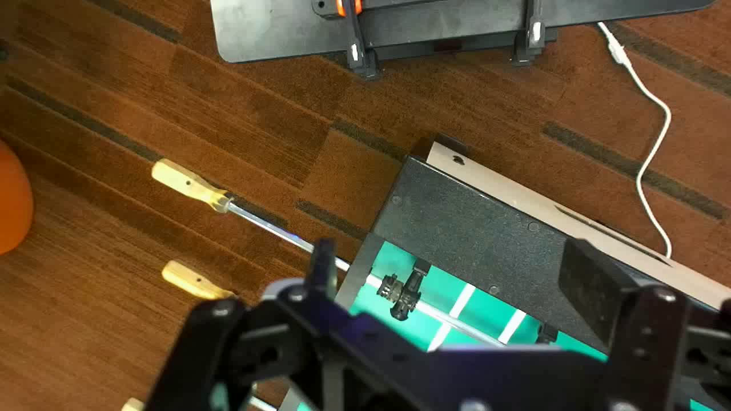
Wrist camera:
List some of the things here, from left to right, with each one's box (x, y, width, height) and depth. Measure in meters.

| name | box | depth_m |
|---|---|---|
| orange ball | [0, 140, 33, 114] | 1.865 |
| black metal plate | [372, 157, 235, 195] | 0.549 |
| white cable | [597, 22, 75, 237] | 1.268 |

